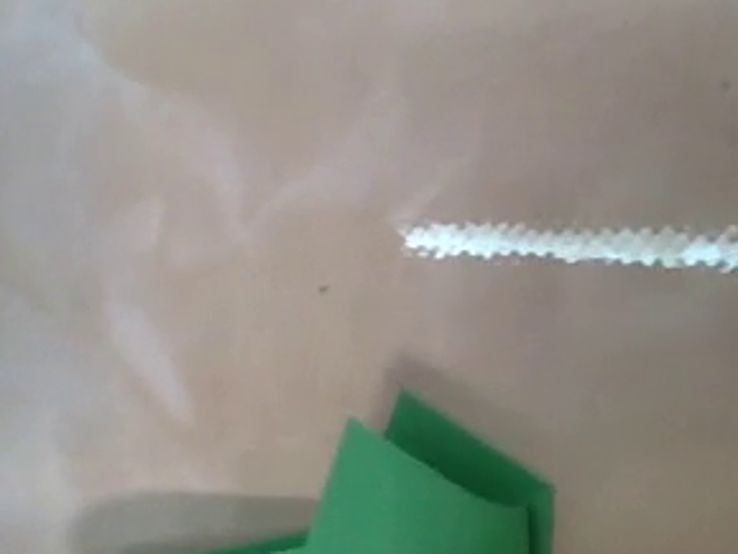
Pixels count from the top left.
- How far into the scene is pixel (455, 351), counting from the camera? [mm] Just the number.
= 97
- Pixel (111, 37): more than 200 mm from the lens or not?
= No
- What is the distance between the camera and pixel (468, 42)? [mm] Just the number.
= 92
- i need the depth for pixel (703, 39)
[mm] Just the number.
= 78
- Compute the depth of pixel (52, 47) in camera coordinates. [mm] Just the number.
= 128
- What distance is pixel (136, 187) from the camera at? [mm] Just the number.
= 121
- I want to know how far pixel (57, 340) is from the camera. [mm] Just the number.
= 135
